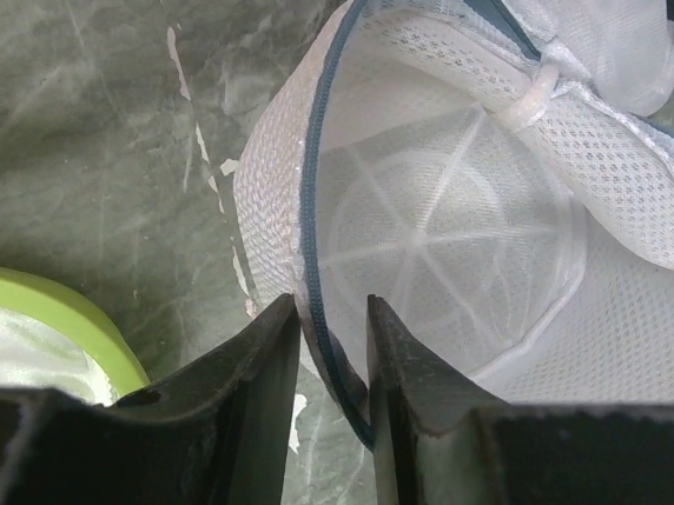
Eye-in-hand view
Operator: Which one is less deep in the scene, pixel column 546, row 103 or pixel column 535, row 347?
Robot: Pixel column 546, row 103
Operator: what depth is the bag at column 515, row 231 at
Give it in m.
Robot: 0.243 metres
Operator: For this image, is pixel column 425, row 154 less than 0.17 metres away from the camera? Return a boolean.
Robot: False
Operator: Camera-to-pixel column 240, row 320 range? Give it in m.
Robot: 0.251 metres
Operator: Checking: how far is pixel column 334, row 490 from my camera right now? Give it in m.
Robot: 0.280 metres
